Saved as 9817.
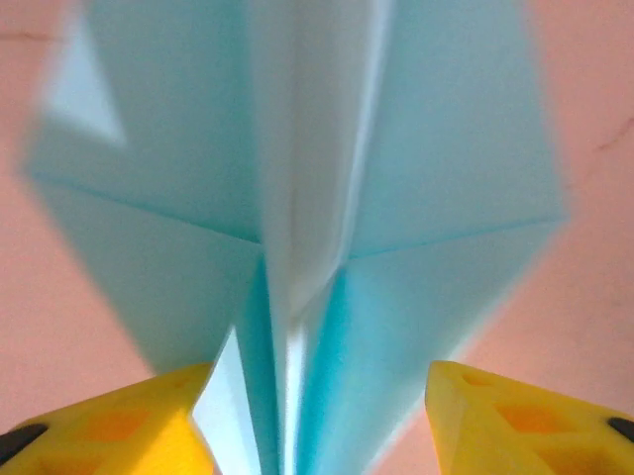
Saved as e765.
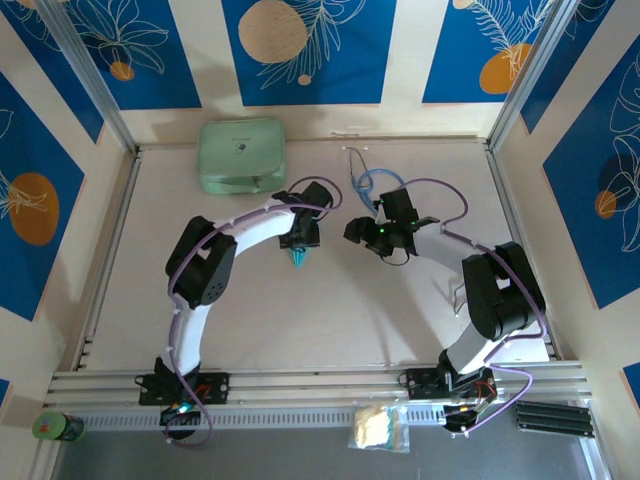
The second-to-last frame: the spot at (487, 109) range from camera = 10.2 centimetres
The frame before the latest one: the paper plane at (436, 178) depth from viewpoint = 10.5 centimetres
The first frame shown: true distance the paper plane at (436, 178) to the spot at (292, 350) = 6.2 centimetres
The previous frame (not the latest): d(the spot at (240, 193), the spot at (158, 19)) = 4.9 centimetres
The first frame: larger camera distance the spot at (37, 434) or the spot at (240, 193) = the spot at (240, 193)
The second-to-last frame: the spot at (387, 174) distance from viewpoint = 10.5 centimetres
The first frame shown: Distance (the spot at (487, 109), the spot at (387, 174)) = 3.1 centimetres
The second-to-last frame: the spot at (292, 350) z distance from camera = 11.0 centimetres
